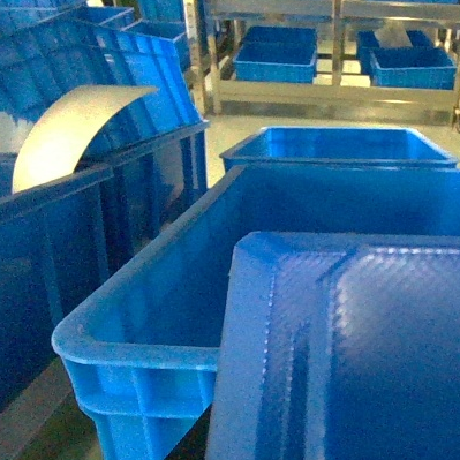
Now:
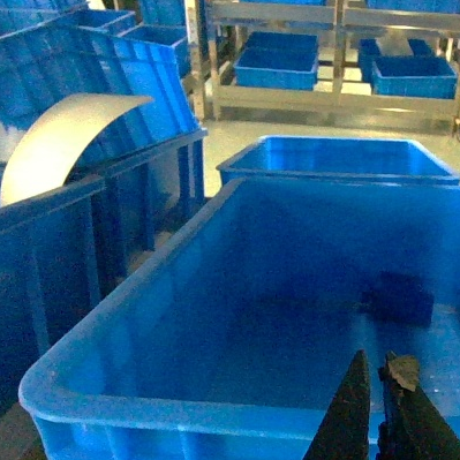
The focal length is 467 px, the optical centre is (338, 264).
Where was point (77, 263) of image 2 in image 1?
[88, 248]
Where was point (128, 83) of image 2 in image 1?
[132, 75]
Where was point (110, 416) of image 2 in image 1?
[135, 359]
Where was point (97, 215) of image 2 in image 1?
[105, 201]
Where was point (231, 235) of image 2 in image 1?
[235, 219]
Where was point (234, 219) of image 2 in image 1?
[238, 203]
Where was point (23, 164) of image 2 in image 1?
[34, 153]
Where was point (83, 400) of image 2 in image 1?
[110, 346]
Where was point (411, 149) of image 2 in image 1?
[409, 137]
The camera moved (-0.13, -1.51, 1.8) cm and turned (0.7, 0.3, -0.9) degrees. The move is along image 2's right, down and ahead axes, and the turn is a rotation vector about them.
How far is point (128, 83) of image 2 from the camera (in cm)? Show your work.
In image 1: (132, 75)
Lens distortion: small
Corrected for the turn = (132, 75) rotated by (-0.7, -0.3, 0.9) degrees = (133, 78)
Shift in x = 133 - 128 = 5 px, too small to triangulate
Depth ≈ 67.4 cm
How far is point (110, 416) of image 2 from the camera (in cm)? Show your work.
In image 1: (135, 359)
Lens distortion: small
Corrected for the turn = (135, 359) rotated by (-0.7, -0.3, 0.9) degrees = (130, 362)
Shift in y = 362 - 416 = -54 px
Pixels from centre = 362 - 264 = 98 px
Depth = (focal length × move down - pixels from centre × move ahead) / shift = (467 × (-1.51) - 98 × 1.8) / (-54) = (-705.17 - 176.4) / (-54) = -881.57 / (-54) = 16.3 cm
